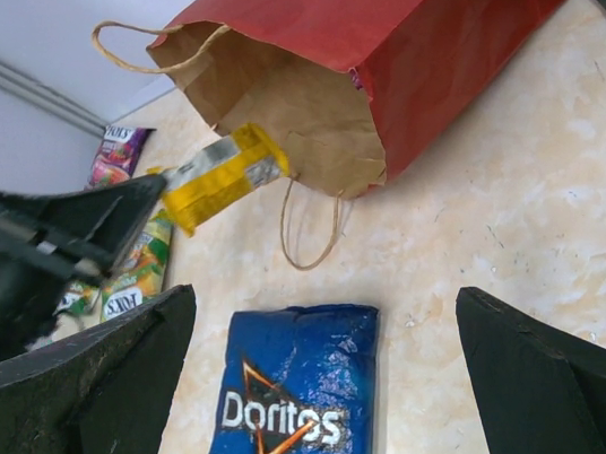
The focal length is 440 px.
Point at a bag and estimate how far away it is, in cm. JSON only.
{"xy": [353, 59], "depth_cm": 24.9}
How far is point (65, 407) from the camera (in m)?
0.077
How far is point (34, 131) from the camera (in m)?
0.827
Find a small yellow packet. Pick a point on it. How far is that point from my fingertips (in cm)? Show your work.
Where the fingertips would meet: pixel (325, 295), depth ~ 14.9 cm
Small yellow packet: pixel (244, 160), depth ~ 38.2 cm
Ahead = object depth - fingertip depth = 38.2 - 14.9 = 23.3 cm
Right of the fingertips ~ -7.6 cm
Down from the fingertips ~ -8.4 cm
Total distance = sqrt(ahead**2 + right**2 + down**2) = sqrt(23.3**2 + (-7.6)**2 + (-8.4)**2) = 25.9 cm
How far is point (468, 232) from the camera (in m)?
0.379
